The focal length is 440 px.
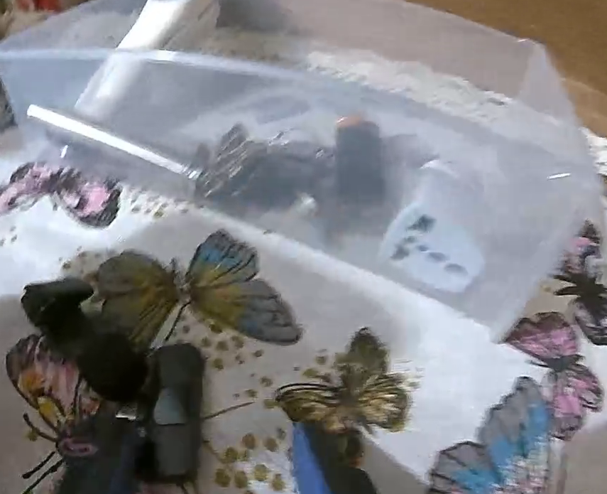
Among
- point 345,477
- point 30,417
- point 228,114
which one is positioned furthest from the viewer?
point 228,114

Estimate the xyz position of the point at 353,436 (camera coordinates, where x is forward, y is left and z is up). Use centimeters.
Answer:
(12.3, -1.7, -5.6)

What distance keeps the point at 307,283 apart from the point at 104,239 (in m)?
0.085

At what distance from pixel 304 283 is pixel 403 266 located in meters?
0.038

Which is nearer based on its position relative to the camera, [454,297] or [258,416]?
[258,416]

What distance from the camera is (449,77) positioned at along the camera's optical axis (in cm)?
29.1

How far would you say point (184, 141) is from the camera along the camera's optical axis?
0.164 m

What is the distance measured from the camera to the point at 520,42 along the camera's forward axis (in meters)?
0.214

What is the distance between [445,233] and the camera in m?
0.144

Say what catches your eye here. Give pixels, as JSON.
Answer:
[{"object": "clear plastic bin", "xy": [559, 139]}]

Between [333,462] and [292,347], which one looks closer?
[333,462]

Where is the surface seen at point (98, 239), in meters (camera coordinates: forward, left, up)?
(0.169, 0.085, 0.005)

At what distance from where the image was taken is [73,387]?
122 millimetres

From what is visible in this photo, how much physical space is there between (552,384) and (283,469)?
0.109 m

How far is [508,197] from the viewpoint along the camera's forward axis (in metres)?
0.123

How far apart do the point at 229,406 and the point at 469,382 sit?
8.4cm

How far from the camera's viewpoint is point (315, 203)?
0.161 metres

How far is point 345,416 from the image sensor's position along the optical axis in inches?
5.02
